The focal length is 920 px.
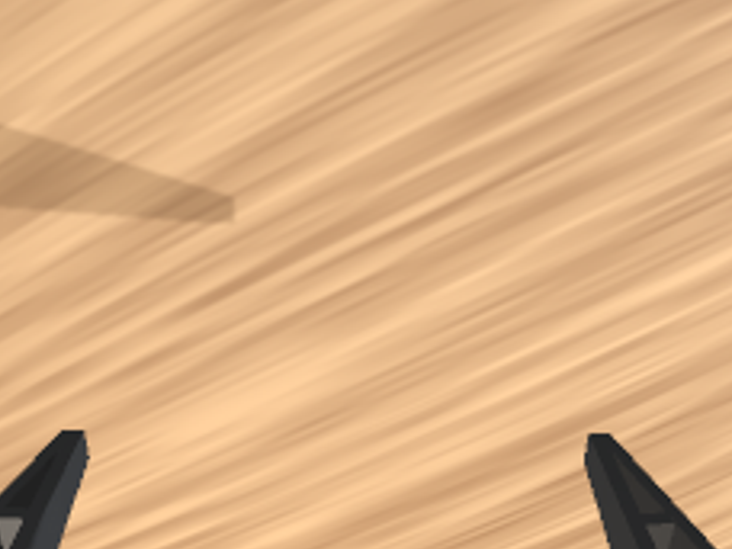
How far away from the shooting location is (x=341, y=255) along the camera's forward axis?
26.0cm

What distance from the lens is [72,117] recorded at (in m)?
0.238

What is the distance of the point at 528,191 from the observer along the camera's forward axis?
0.253 meters

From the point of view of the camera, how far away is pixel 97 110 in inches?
9.34

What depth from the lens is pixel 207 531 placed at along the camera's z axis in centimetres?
30.7

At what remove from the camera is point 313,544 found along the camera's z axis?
1.022 ft

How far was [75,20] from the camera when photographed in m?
0.225
